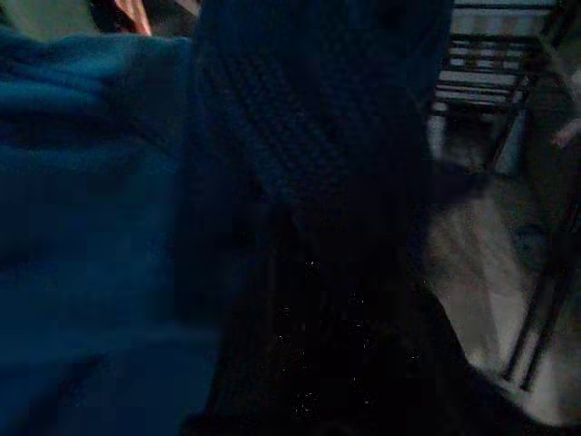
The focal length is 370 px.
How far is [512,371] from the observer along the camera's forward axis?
703 millimetres

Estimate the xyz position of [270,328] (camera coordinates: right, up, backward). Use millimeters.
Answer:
(-3, -19, -60)

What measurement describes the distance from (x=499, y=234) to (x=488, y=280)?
131mm

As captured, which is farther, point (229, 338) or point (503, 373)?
point (503, 373)

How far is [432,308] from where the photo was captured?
65 millimetres

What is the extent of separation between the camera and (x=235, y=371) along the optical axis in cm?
6.0

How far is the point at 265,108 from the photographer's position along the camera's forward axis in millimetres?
63

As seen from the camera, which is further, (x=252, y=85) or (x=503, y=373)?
(x=503, y=373)

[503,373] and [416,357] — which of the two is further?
[503,373]

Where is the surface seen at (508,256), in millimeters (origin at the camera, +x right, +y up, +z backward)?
(506, -97, -850)

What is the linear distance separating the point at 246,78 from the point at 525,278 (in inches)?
36.54

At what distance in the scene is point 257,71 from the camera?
0.209 ft

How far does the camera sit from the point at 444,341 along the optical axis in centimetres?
6.2

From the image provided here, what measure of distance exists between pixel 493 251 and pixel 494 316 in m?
0.165

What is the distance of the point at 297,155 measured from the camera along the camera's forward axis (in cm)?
6.2

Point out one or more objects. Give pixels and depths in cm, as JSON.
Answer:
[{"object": "navy knit", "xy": [309, 146], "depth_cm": 6.2}]

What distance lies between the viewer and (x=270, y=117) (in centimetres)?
6.3
